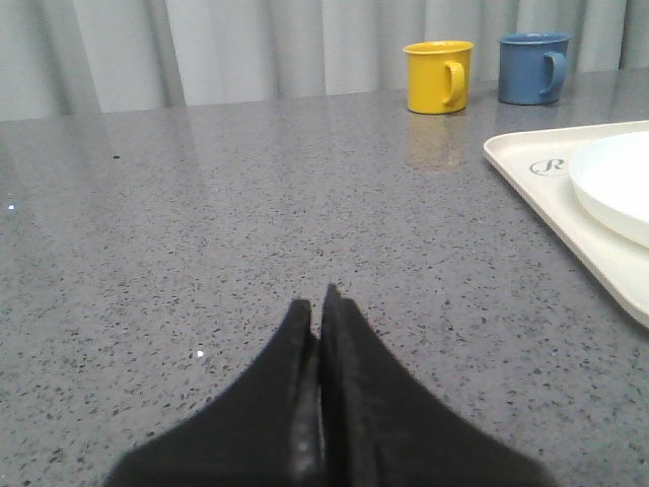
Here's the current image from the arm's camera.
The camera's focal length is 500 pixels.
### In this picture, how far from the camera is the spot at (548, 109)? No need to be exact.
about 0.55 metres

### Please determine how far apart the spot at (313, 437) and the spot at (222, 66) are. No need to be exact.
about 0.67 metres

### how much farther is the spot at (167, 179) compared to the spot at (350, 296)
No need to be exact.
about 0.19 metres

